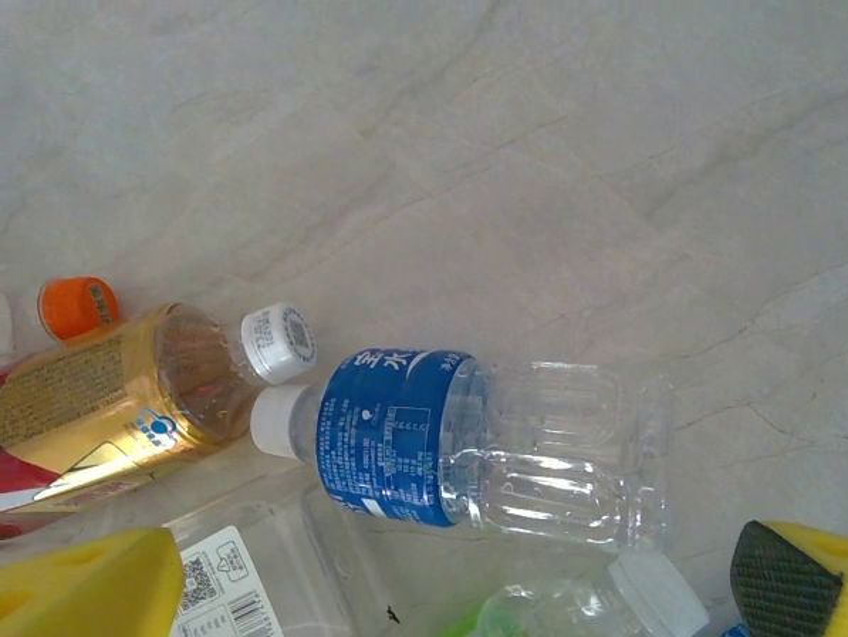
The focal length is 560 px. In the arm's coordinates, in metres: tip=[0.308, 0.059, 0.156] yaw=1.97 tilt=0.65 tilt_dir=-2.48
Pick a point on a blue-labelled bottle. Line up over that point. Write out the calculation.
Blue-labelled bottle: at (428, 437)
Going straight down, the gripper lands at: (508, 497)
Offset right in the picture ≈ -0.025 m
Offset up in the picture ≈ 0.019 m
Picture right, in the arm's axes = (cos(yaw), sin(yaw)) = (cos(1.97), sin(1.97)) = (-0.389, 0.921)
Picture up, in the arm's axes = (-sin(yaw), cos(yaw)) = (-0.921, -0.389)
Move = offset right · picture right + offset up · picture up = -0.025 · (-0.389, 0.921) + 0.019 · (-0.921, -0.389) = (-0.008, -0.030) m
Target = tip + move = (0.308, 0.059) + (-0.008, -0.030) = (0.300, 0.029) m
Distance to move = √((-0.008)² + (-0.030)²) = 0.031 m
Lined up to begin with (within 0.02 m)? 0.031 ≥ 0.02, so no
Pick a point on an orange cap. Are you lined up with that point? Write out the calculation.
Orange cap: at (77, 306)
Going straight down, the gripper lands at: (508, 497)
Offset right in the picture ≈ -0.200 m
Offset up in the picture ≈ 0.080 m
Picture right, in the arm's axes = (cos(yaw), sin(yaw)) = (cos(1.97), sin(1.97)) = (-0.389, 0.921)
Picture up, in the arm's axes = (-sin(yaw), cos(yaw)) = (-0.921, -0.389)
Move = offset right · picture right + offset up · picture up = -0.200 · (-0.389, 0.921) + 0.080 · (-0.921, -0.389) = (0.004, -0.215) m
Target = tip + move = (0.308, 0.059) + (0.004, -0.215) = (0.312, -0.156) m
Distance to move = √(0.004² + (-0.215)²) = 0.215 m
Lined up (within 0.02 m)? 0.215 ≥ 0.02, so no
